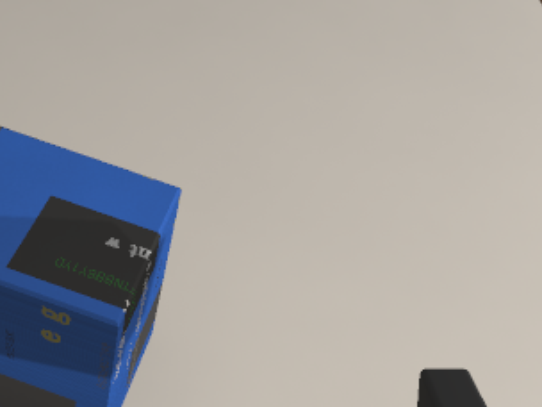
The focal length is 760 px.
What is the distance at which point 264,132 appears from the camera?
1.077ft

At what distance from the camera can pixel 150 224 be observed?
189 mm

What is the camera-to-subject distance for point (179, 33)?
35.9cm

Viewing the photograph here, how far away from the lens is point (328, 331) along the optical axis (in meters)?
0.272

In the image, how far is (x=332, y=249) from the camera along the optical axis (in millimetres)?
296

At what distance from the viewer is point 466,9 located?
426 millimetres

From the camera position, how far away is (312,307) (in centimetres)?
27.7

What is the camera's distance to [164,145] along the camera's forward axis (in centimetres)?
31.1
